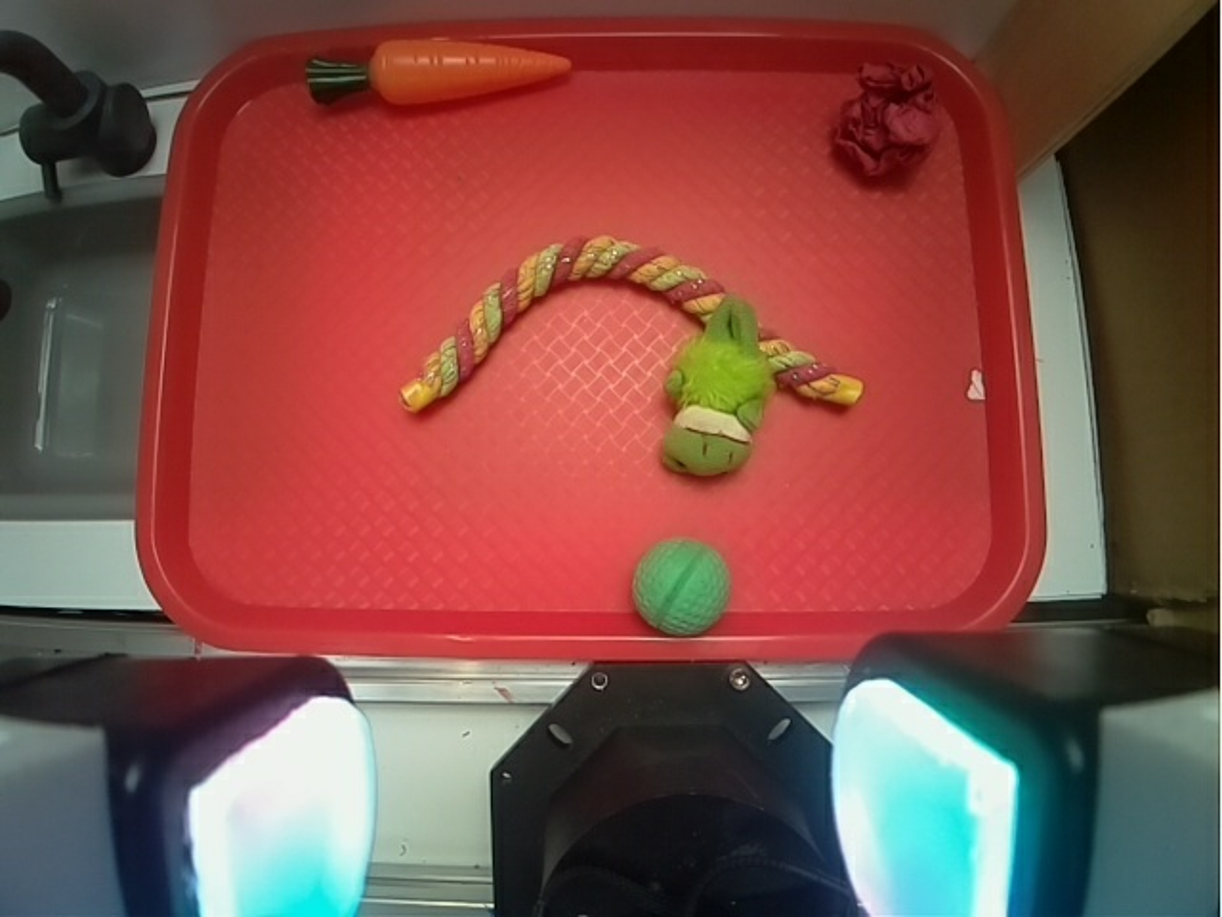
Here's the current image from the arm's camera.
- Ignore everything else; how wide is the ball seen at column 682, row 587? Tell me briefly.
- Around 3.9 cm across.
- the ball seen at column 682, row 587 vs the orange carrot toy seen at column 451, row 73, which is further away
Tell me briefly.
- The more distant is the orange carrot toy.
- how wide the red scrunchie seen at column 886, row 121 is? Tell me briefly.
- roughly 4.4 cm
